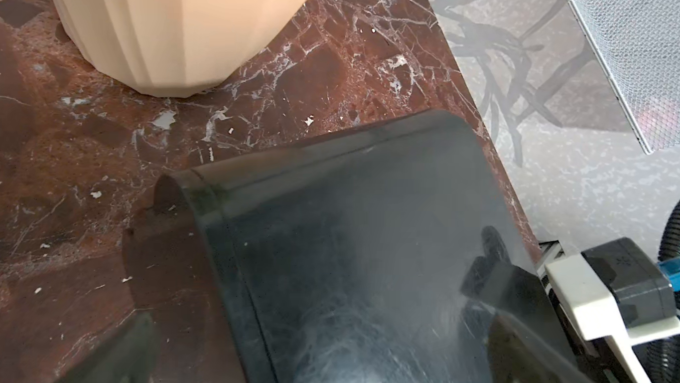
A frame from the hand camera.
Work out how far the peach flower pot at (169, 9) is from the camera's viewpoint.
179mm
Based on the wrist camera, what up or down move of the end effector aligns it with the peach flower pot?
Up by 66mm
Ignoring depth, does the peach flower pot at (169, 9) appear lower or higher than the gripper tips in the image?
Higher
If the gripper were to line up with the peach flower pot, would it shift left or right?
Left
